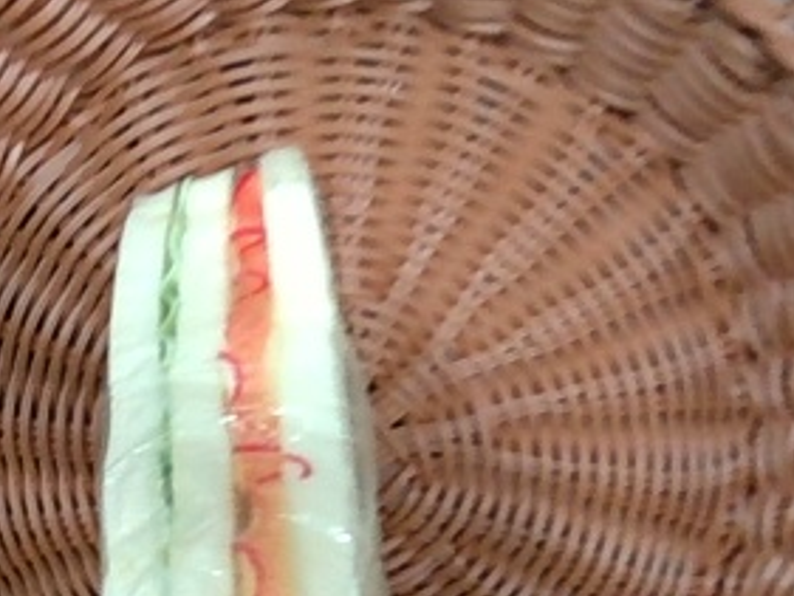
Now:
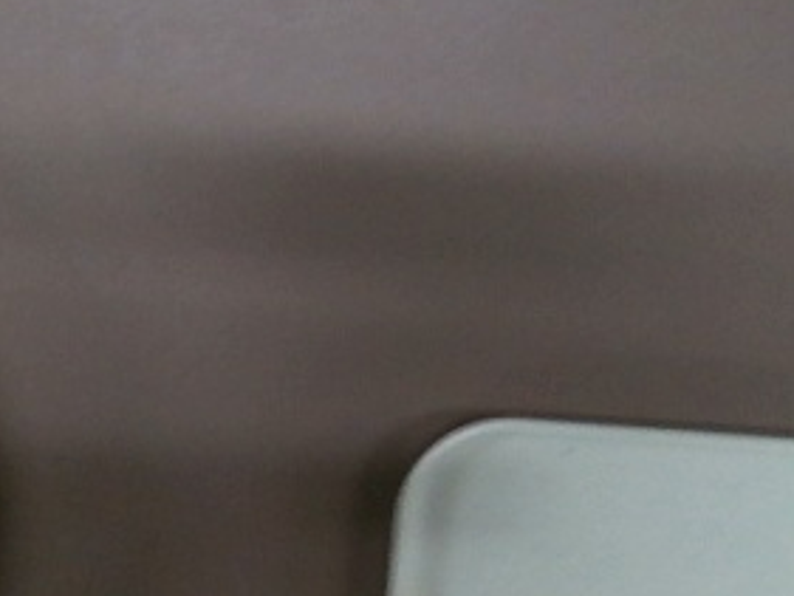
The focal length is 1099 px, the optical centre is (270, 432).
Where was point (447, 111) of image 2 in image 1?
out of view
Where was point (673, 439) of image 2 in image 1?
out of view
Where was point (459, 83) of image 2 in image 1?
out of view
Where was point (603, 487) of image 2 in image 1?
out of view
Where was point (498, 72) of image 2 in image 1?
out of view
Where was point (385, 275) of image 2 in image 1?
out of view
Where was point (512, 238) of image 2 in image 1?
out of view
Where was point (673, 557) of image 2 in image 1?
out of view
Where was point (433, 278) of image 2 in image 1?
out of view
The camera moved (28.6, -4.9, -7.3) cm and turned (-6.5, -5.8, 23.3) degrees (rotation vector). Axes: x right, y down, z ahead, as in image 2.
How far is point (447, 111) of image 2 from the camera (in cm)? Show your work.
Same point in image 1: out of view, so can't triangulate
Depth by eye: about 31.8 cm
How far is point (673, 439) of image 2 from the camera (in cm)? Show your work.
Same point in image 1: out of view, so can't triangulate
Depth by eye: about 34.5 cm
